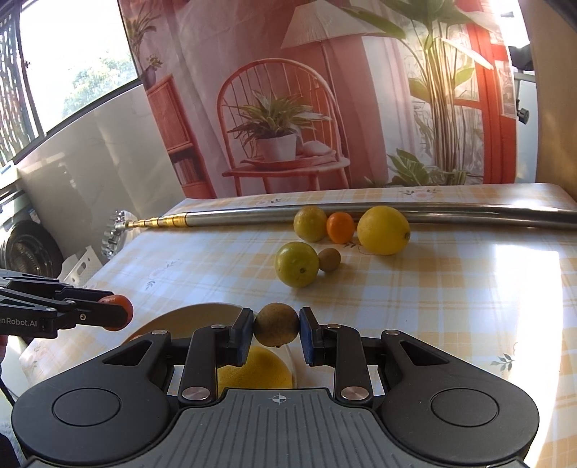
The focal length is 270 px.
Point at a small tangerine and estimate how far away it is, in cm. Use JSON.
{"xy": [340, 226], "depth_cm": 37.0}
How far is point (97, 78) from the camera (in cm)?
126.4
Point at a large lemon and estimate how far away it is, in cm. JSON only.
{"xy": [383, 230], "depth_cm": 30.6}
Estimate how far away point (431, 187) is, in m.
0.46
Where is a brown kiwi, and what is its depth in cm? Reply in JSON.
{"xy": [276, 324], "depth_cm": 12.7}
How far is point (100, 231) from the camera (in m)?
1.44
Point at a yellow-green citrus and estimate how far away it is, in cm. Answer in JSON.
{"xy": [309, 223], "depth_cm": 38.9}
